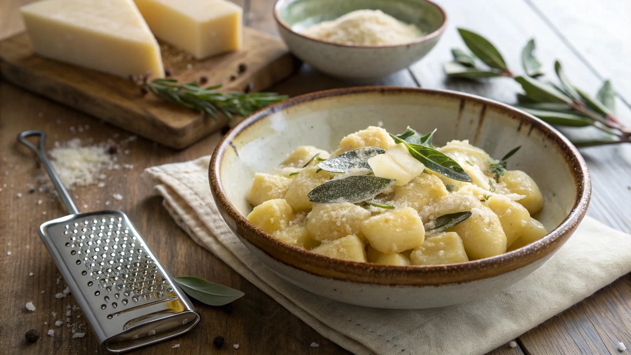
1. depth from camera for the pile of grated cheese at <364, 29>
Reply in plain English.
Close to 70.5cm.
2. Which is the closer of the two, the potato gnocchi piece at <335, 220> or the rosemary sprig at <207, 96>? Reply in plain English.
The potato gnocchi piece is nearer.
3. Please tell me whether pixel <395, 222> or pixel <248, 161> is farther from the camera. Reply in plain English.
The more distant is pixel <248, 161>.
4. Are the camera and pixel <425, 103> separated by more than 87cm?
no
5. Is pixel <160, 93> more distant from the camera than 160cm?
no
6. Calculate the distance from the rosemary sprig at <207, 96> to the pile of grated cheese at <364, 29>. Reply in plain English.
~14.7cm
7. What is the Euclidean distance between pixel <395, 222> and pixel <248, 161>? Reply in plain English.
Looks like 13.6cm.
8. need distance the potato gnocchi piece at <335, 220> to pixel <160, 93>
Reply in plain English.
Somewhere around 27.8cm.
